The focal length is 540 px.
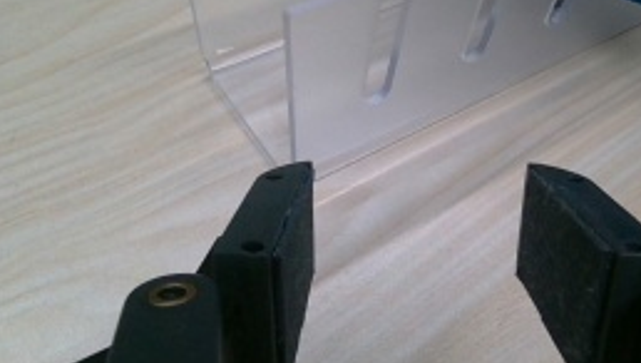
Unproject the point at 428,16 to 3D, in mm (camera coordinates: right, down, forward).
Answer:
(31, -46, 152)

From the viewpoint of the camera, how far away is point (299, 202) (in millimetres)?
97

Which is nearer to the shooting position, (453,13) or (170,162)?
(453,13)

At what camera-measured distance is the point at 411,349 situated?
14.7 cm

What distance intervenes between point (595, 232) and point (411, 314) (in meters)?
0.082

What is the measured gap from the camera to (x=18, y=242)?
0.170 m

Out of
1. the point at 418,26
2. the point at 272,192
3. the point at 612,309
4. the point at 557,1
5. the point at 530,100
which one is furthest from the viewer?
the point at 530,100

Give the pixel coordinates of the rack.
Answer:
(391, 48)

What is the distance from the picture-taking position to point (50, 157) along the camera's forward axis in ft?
0.620

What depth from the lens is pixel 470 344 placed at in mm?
147

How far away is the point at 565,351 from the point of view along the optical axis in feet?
0.285

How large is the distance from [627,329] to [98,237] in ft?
0.484

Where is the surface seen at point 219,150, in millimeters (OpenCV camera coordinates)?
(-34, -10, 191)

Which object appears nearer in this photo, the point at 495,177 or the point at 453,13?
the point at 453,13

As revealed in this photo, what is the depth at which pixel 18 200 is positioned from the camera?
179mm

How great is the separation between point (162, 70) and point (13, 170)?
2.43 inches

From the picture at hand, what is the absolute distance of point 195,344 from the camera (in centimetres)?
6.6

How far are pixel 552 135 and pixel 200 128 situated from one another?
12.9cm
